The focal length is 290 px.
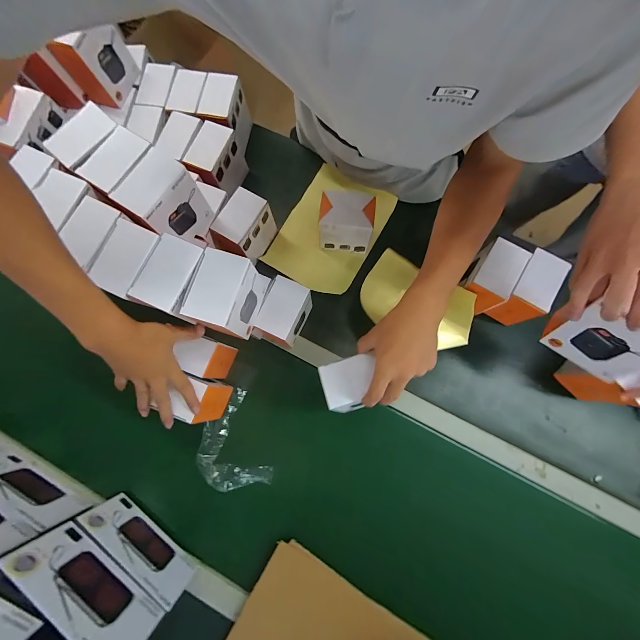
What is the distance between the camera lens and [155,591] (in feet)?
1.389

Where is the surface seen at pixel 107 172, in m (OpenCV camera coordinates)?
(-0.305, -0.212, 0.421)

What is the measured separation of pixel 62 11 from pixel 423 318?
40.7 cm

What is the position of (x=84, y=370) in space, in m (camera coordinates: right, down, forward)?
(-0.891, 0.192, 1.106)

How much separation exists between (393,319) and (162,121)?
0.601 metres

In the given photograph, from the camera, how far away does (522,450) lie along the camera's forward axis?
544 mm

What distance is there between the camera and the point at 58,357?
3.360 ft

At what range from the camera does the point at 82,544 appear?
41.6 centimetres

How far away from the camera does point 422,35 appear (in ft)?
0.655

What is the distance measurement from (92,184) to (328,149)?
15.54 inches

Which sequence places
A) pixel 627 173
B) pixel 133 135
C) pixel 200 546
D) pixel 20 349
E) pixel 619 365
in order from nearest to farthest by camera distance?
pixel 627 173, pixel 619 365, pixel 133 135, pixel 200 546, pixel 20 349

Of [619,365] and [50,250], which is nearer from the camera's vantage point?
[50,250]

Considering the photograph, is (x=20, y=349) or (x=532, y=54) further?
(x=20, y=349)

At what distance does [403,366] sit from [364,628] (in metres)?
0.456

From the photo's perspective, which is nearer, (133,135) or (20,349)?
(133,135)

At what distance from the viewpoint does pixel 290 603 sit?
486mm

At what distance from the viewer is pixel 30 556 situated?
0.365 m

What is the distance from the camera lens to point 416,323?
355 mm

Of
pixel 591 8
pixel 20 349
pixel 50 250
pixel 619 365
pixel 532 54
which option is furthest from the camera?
pixel 20 349

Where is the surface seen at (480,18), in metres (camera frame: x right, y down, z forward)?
(0.102, -0.192, 0.186)

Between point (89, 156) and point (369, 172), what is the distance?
1.472 ft

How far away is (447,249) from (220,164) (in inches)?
18.05

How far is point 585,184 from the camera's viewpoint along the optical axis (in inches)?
29.21
